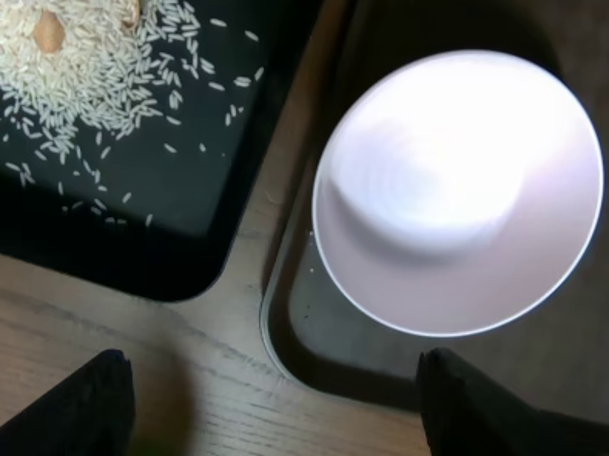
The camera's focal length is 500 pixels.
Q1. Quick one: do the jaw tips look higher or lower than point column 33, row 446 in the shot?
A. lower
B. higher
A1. B. higher

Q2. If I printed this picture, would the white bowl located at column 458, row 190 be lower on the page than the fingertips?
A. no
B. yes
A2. A. no

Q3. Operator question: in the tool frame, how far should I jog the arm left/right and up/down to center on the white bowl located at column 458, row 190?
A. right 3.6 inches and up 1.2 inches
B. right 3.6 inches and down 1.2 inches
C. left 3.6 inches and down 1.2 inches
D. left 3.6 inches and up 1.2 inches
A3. B. right 3.6 inches and down 1.2 inches

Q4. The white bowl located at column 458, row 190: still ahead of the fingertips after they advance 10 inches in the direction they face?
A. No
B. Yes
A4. A. No

